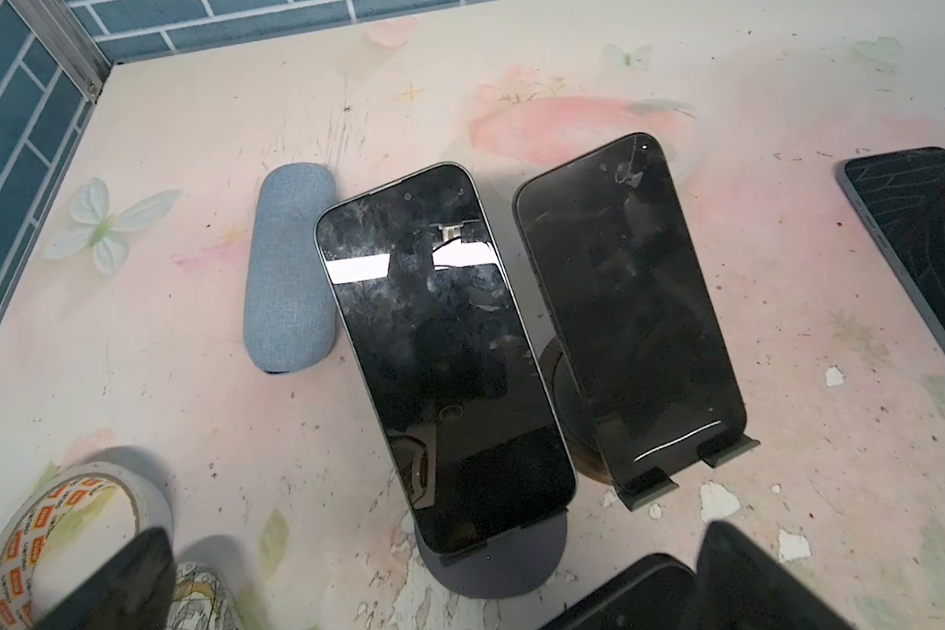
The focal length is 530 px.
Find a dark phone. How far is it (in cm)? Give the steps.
Location: (601, 221)
Opposite edges: (579, 157), (689, 464)
Size in pixels = sqrt((689 - 579)^2 + (464 - 157)^2) = 326 px
Actual size ≈ 14.5 cm
Depth = focal length * actual size / size in pixels = 530 * 14.5 / 326 = 23.6 cm
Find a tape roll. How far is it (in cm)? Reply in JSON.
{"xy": [7, 615], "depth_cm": 28.3}
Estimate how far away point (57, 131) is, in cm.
58.0
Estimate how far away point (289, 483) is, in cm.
31.5
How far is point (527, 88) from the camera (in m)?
0.470
